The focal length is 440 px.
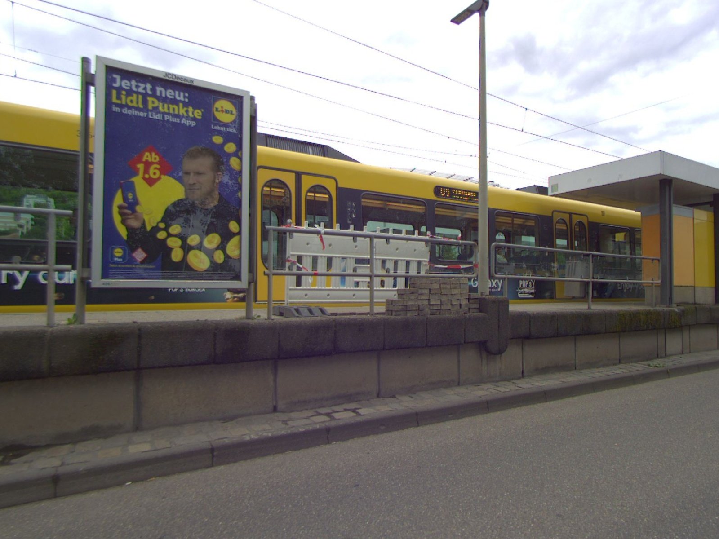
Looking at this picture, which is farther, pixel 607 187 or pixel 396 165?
pixel 607 187

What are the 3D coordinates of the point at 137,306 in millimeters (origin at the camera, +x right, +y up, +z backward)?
(-2713, -429, -5384)

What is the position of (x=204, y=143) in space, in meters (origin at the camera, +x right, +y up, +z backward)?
(-1.44, 1.12, -4.08)

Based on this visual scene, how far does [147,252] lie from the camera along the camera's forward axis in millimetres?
3792

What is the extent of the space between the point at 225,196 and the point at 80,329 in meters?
1.64

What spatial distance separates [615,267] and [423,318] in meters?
9.18

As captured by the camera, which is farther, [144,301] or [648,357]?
[648,357]

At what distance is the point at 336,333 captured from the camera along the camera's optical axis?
178 inches

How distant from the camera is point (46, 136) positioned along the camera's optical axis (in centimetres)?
544

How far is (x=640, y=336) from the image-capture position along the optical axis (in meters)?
7.83

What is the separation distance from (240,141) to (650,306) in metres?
7.32

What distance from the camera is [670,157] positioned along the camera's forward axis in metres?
8.33

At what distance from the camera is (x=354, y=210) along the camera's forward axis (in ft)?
25.5

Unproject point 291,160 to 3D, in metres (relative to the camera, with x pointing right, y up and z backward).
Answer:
(-1.11, 1.70, -7.19)

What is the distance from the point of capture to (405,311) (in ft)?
16.6

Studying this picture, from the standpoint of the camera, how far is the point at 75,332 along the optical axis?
3315 mm

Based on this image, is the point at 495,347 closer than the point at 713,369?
Yes

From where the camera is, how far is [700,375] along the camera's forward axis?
22.3ft

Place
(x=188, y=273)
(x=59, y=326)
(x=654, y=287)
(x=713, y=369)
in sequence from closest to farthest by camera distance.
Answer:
1. (x=59, y=326)
2. (x=188, y=273)
3. (x=713, y=369)
4. (x=654, y=287)

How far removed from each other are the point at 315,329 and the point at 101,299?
10.4 ft

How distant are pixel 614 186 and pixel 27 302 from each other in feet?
34.4

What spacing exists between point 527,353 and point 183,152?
504 cm

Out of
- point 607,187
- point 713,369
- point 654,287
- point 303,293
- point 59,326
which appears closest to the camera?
point 59,326
